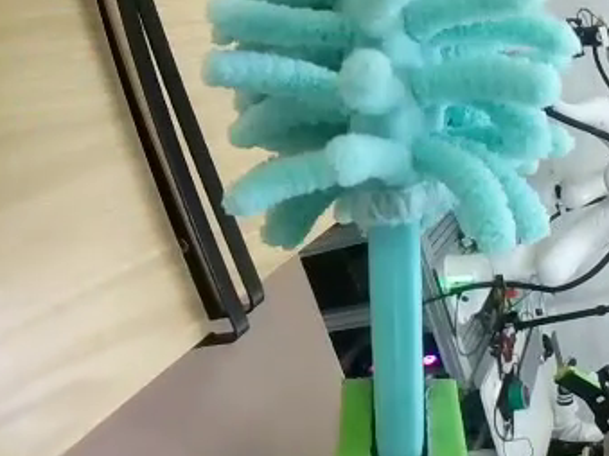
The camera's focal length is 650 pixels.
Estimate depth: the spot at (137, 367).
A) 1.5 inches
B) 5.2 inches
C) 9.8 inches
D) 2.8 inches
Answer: C
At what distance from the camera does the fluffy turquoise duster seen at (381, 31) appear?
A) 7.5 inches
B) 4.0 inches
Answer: B
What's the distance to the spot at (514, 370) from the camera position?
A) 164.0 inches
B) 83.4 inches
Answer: B
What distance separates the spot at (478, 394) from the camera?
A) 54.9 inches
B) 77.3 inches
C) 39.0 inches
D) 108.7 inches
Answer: B
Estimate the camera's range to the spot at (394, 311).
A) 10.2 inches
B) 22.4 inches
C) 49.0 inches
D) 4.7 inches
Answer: D
